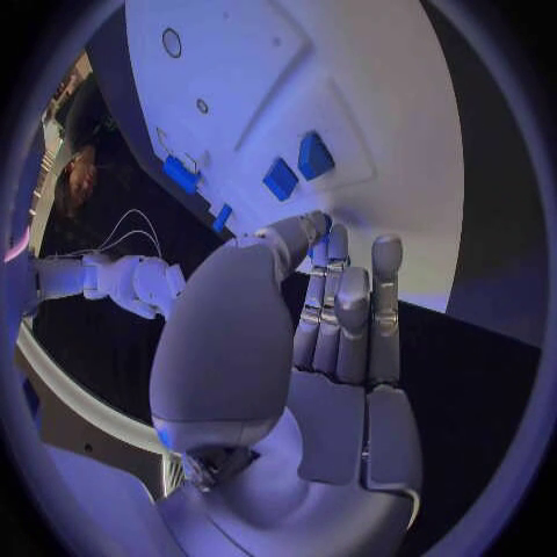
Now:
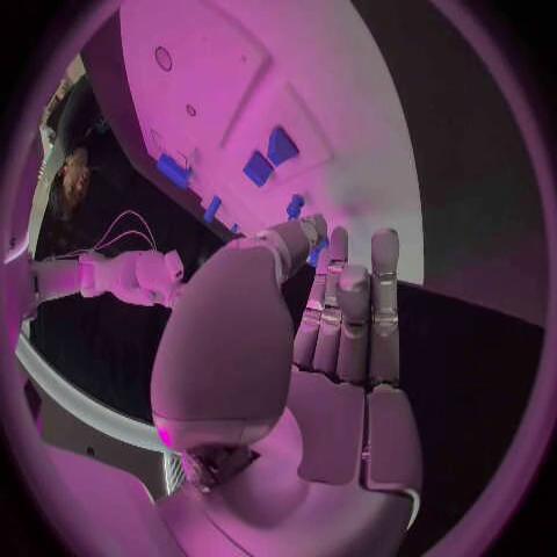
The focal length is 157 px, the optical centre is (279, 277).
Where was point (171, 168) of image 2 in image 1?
[178, 171]
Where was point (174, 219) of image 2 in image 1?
[181, 224]
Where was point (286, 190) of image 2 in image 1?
[310, 206]
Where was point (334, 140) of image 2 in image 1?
[379, 157]
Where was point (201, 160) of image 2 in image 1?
[212, 164]
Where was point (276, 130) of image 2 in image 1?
[310, 137]
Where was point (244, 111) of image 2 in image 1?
[269, 110]
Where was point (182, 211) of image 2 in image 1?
[190, 216]
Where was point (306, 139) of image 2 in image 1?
[347, 152]
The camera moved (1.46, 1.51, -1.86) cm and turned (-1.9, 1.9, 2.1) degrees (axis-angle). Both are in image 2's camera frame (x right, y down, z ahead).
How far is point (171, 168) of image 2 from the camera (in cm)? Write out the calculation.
Match in image 1: (178, 171)
Lens distortion: too large to triangulate
Depth by eye ≈ 20.2 cm
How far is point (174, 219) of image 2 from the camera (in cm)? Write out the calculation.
Match in image 1: (181, 224)
Lens distortion: too large to triangulate
Depth by eye ≈ 57.4 cm
